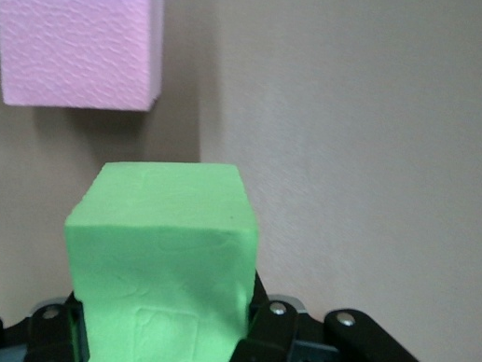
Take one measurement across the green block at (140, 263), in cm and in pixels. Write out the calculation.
True span ≈ 5.7 cm
Edges: (70, 263), (254, 263)
Span in the image = 254 − 70 = 184 px
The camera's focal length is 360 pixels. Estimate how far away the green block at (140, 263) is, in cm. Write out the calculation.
Distance = focal length × true span ÷ span in the image = 360 × 5.7 ÷ 184 = 11.2 cm
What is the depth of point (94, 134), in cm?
21.5
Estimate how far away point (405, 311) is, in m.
0.257
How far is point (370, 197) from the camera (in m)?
0.232
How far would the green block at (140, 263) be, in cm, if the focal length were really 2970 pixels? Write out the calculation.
Distance = focal length × true span ÷ span in the image = 2970 × 5.7 ÷ 184 = 92.0 cm
